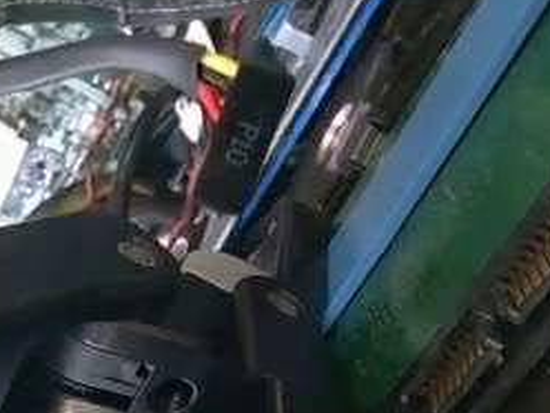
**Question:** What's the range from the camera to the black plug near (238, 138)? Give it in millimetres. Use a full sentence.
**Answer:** From the viewpoint of this photo, the black plug near (238, 138) is 128 mm away.

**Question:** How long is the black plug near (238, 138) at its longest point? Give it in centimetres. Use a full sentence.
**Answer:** The overall length of the black plug near (238, 138) works out to 2.3 cm.

